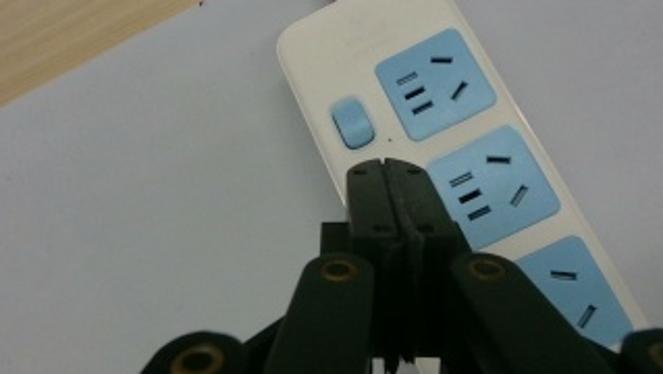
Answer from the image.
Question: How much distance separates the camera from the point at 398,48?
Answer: 16.6 centimetres

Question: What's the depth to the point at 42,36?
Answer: 26.6 centimetres

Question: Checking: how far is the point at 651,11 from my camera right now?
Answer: 17.8 centimetres

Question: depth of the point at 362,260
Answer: 7.3 centimetres

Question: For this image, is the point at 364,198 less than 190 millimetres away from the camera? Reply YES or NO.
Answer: YES

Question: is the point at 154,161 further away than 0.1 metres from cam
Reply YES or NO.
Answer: YES

